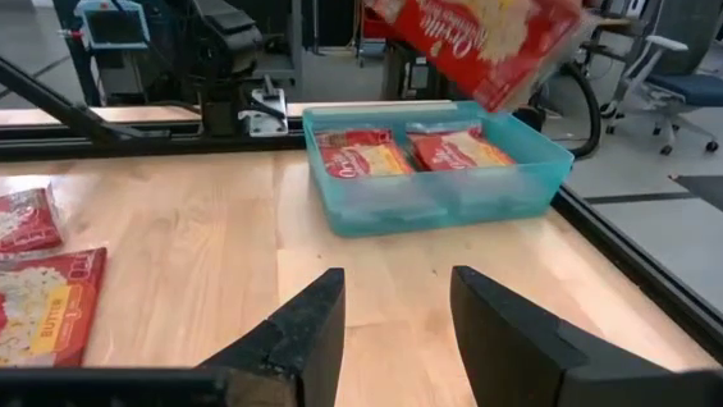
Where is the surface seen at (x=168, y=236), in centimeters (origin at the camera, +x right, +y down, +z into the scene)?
(-17.9, 3.0, 37.8)

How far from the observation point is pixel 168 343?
0.908 feet

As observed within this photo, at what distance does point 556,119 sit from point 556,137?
15.94 inches

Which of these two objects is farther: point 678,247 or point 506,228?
point 678,247

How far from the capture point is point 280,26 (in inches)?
116.91

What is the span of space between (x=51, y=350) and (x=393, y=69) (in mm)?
2789

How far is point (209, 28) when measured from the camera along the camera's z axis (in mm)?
448

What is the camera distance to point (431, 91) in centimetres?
270.7

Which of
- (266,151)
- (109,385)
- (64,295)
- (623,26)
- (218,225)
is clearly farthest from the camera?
(623,26)

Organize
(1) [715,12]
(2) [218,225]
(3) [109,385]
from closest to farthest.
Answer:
(3) [109,385], (2) [218,225], (1) [715,12]

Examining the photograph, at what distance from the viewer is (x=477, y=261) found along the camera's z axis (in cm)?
37.0

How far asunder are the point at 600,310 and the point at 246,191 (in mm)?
355

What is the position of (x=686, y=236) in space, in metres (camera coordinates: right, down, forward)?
(1.499, 0.151, 1.900)

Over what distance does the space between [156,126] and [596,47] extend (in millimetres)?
3738

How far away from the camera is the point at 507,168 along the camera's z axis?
15.39 inches

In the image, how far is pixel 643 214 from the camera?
2.04 meters

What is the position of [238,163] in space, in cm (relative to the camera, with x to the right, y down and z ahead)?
(-15.2, -5.0, 51.0)

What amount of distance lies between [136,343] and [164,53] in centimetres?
250.8

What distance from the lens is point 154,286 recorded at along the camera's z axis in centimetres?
32.3

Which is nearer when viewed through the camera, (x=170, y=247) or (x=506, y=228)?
(x=170, y=247)

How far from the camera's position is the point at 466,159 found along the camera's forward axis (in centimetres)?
48.3

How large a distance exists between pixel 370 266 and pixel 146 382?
32.6 centimetres

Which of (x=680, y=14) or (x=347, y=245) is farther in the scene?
(x=680, y=14)
